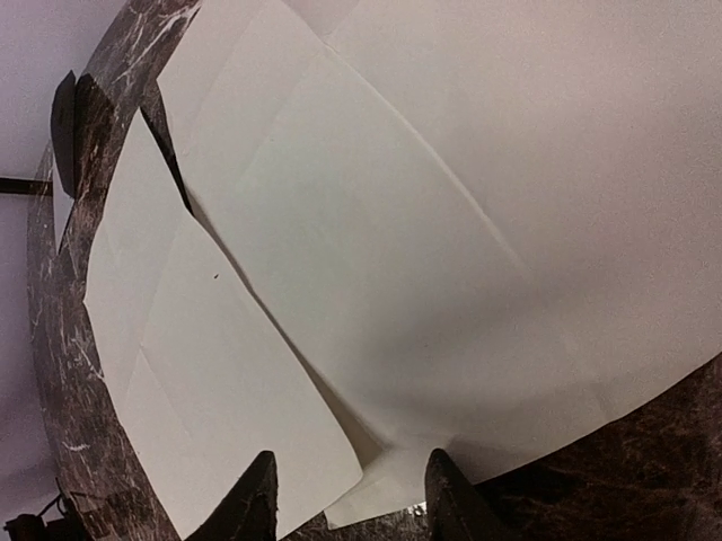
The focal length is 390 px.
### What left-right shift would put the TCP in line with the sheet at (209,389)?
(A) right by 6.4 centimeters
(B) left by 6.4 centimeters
B

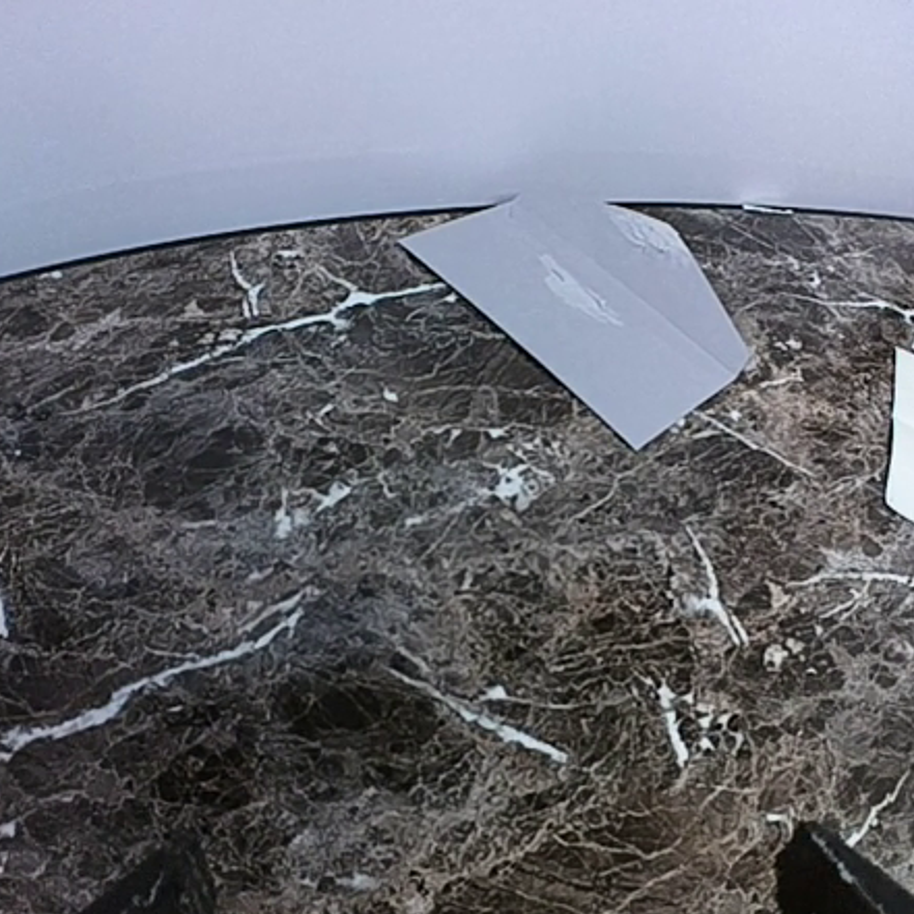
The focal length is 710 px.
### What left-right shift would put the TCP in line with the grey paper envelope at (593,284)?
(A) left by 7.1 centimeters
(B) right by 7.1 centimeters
B

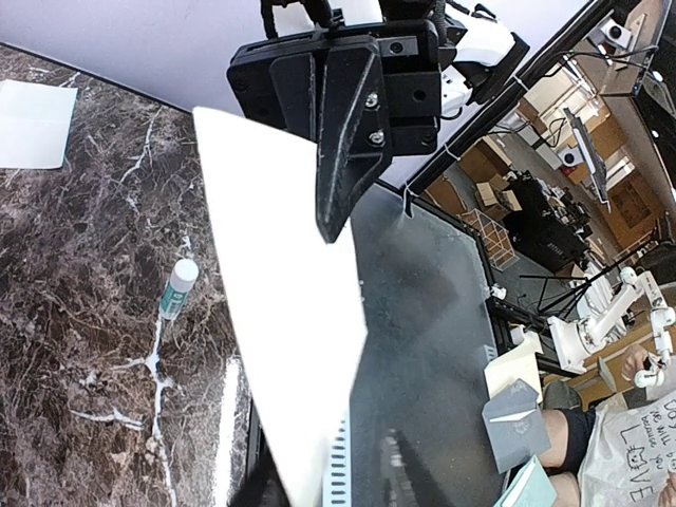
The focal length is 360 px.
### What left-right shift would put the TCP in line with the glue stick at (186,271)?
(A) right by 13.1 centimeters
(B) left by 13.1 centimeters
B

